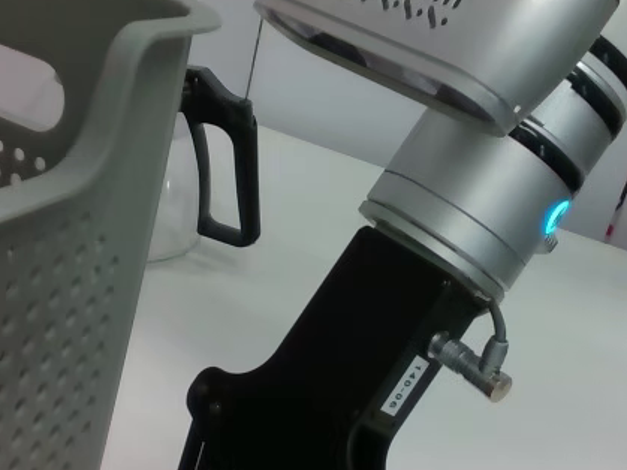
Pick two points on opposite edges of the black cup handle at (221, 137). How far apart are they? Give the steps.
Physical span: about 10.8 cm
Edge pixels: (213, 73), (236, 245)
Span in pixels = sqrt((236 - 213)^2 + (245 - 73)^2) = 174 px
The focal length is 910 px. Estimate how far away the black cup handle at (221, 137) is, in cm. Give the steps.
Depth = focal length * physical span / span in pixels = 910 * 10.8 / 174 = 56.5 cm
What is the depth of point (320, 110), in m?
0.94
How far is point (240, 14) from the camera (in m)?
0.88
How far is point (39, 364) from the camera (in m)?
0.25
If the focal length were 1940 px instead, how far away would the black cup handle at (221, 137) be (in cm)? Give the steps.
Depth = focal length * physical span / span in pixels = 1940 * 10.8 / 174 = 120.4 cm
